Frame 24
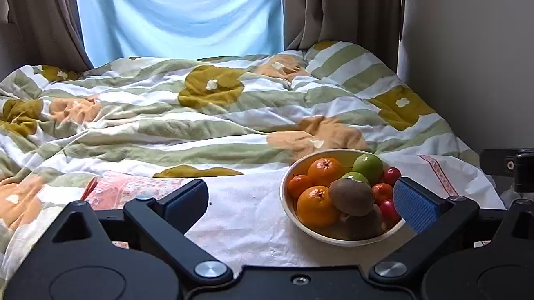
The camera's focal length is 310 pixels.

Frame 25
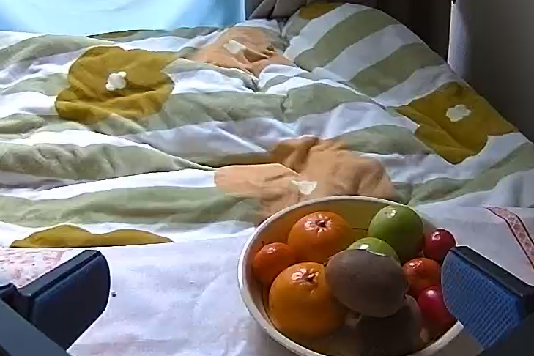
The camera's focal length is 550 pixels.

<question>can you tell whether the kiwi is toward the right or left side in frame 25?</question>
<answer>Right.</answer>
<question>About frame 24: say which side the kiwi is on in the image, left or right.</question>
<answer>Right.</answer>
